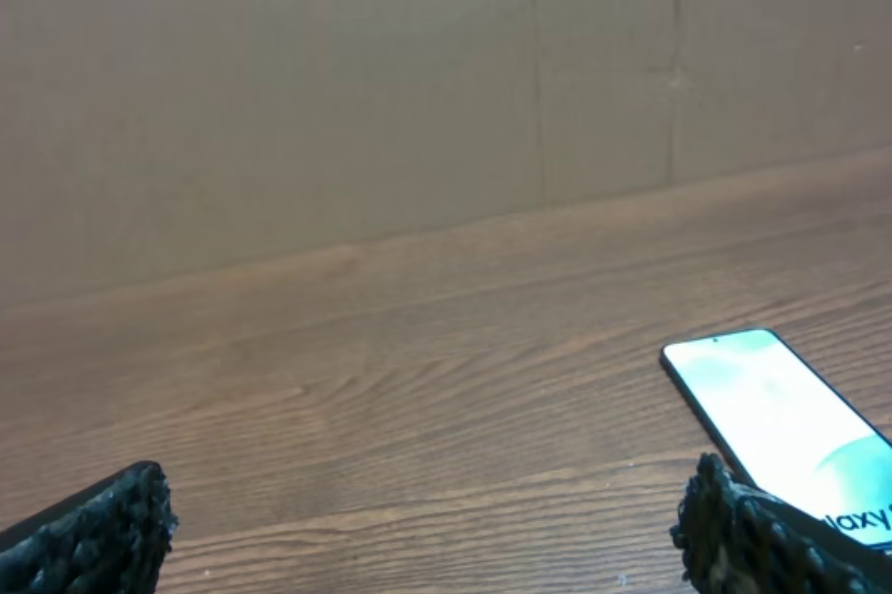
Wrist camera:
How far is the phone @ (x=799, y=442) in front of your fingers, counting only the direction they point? 14.9 centimeters
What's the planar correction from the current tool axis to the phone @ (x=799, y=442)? right by 19.0 centimeters and down by 11.7 centimeters
